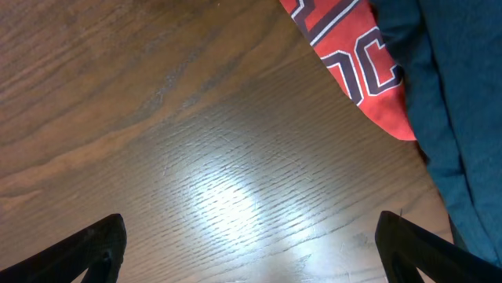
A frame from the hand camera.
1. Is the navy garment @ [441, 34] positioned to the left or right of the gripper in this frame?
right
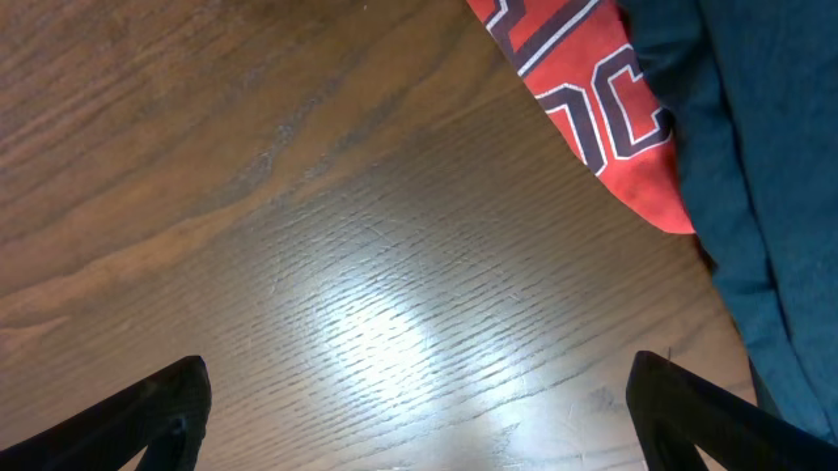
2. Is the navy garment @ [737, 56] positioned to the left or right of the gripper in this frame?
right
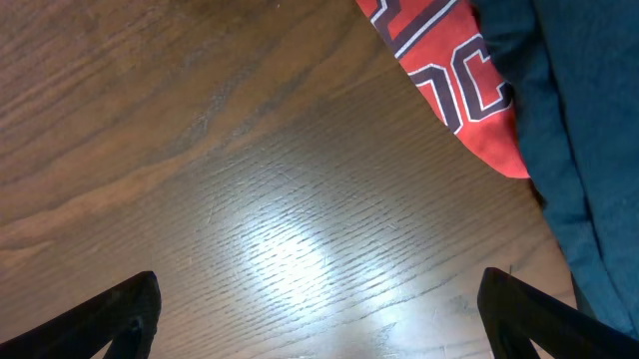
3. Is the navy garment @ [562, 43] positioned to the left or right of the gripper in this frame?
right
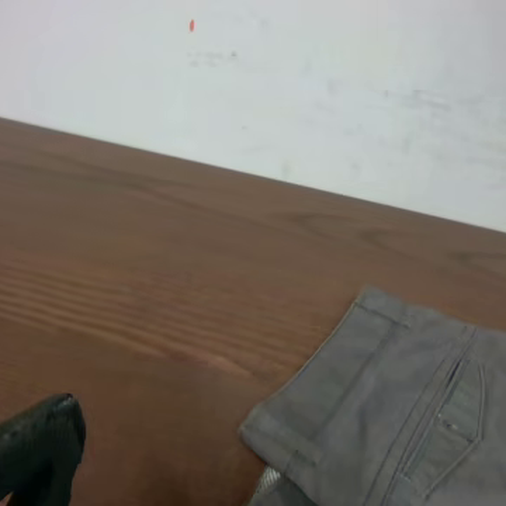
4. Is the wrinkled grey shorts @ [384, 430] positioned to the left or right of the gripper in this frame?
right
